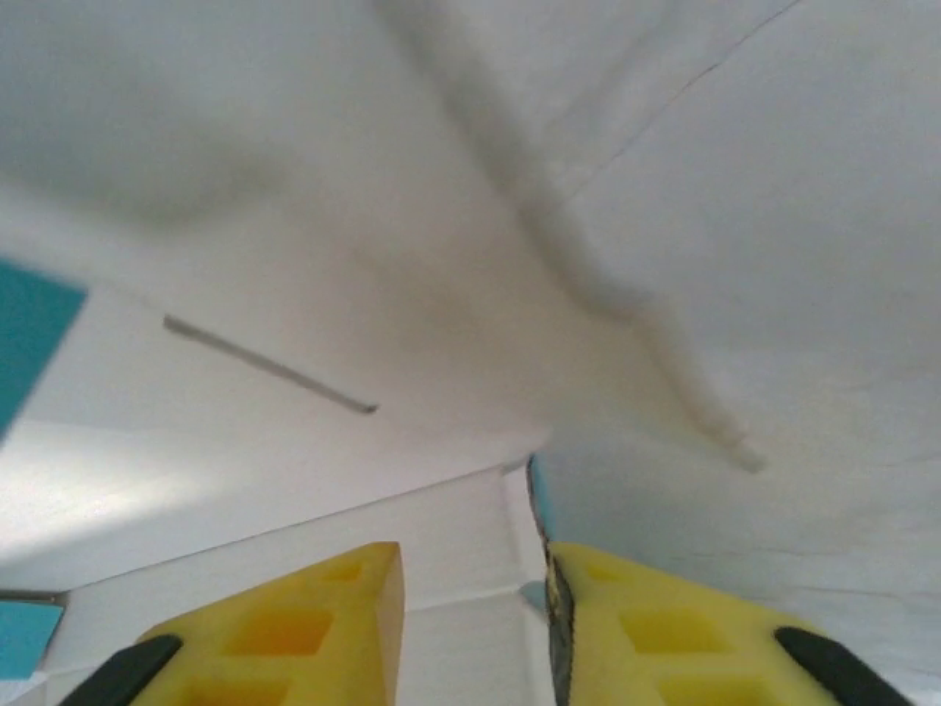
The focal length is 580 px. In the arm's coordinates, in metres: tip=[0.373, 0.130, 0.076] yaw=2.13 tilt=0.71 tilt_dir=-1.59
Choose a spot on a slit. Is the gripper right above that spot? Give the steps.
Slit: at (360, 405)
Spot straight below the gripper: (620, 473)
Error right in the picture ≈ -0.069 m
Error up in the picture ≈ 0.014 m
Picture right, in the arm's axes = (cos(yaw), sin(yaw)) = (cos(2.13), sin(2.13)) = (-0.531, 0.848)
Picture up, in the arm's axes = (-sin(yaw), cos(yaw)) = (-0.848, -0.531)
Move = error right × picture right + error up × picture up = -0.069 × (-0.531, 0.848) + 0.014 × (-0.848, -0.531) = (0.025, -0.066) m
Target = tip + move = (0.373, 0.130) + (0.025, -0.066) = (0.398, 0.064) m
Distance to move = √(0.025² + (-0.066)²) = 0.071 m
Lined up (within 0.02 m)? 0.071 ≥ 0.02, so no
